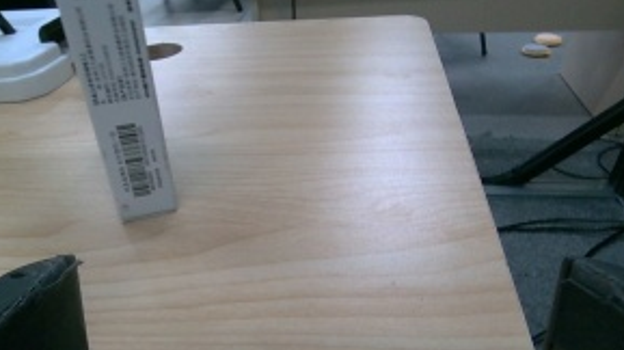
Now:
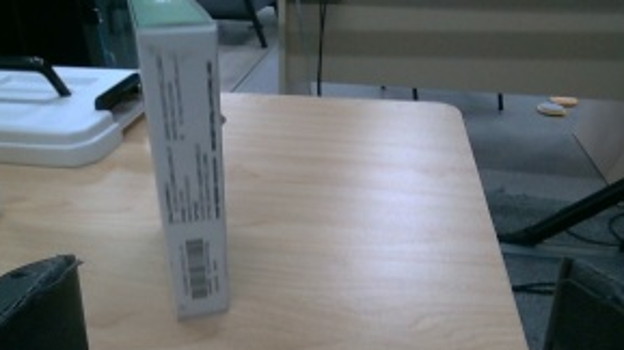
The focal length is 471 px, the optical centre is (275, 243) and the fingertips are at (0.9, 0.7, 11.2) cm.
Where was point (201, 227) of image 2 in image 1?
[131, 109]
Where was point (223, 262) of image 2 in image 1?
[162, 152]
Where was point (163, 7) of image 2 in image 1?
out of view
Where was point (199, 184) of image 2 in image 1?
[121, 55]
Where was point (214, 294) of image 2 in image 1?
[158, 191]
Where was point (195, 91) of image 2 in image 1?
out of view
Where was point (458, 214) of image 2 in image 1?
[423, 108]
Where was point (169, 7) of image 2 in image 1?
out of view
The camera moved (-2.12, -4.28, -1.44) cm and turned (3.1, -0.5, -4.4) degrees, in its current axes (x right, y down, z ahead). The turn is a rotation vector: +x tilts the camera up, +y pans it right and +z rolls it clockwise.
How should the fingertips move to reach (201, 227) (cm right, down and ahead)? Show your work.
Same point in image 1: (131, 109)
Lens distortion: small
Without the rotation = (131, 109) rotated by (-3.1, 0.5, 4.4) degrees = (147, 126)
Disparity in y = 126 - 227 = -101 px
Pixels from centre = 126 - 243 = -117 px
Depth = (focal length · move down - pixels from centre · move ahead) / disparity = (471 · (-4.28) - (-117) · (-1.44)) / (-101) = (-2015.88 - 168.48) / (-101) = -2184.36 / (-101) = 21.6 cm
Right of the camera = (x - centre x) · depth / focal length = (201 - 275) · 21.6 / 471 = -3.4 cm
Down from the camera = (y - centre y) · depth / focal length = (227 - 243) · 21.6 / 471 = -0.7 cm
From the fingertips = (right, down, depth) - fingertips = (-3.4, -0.7, 21.6) - (0.9, 0.7, 11.2) = (-4.3, -1.4, 10.4) cm
Between the fingers? no
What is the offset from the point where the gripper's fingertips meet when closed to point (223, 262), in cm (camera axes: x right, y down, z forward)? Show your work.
Same point in image 1: (162, 152)
Lens distortion: small
Without the rotation = (162, 152) rotated by (-3.1, 0.5, 4.4) degrees = (174, 170)
Disparity in y = 170 - 262 = -92 px
Pixels from centre = 170 - 243 = -73 px
Depth = (focal length · move down - pixels from centre · move ahead) / disparity = (471 · (-4.28) - (-73) · (-1.44)) / (-92) = (-2015.88 - 105.12) / (-92) = -2121 / (-92) = 23.1 cm
Right of the camera = (x - centre x) · depth / focal length = (223 - 275) · 23.1 / 471 = -2.6 cm
Down from the camera = (y - centre y) · depth / focal length = (262 - 243) · 23.1 / 471 = 0.9 cm
From the fingertips = (right, down, depth) - fingertips = (-2.6, 0.9, 23.1) - (0.9, 0.7, 11.2) = (-3.5, 0.2, 11.9) cm
Between the fingers? no
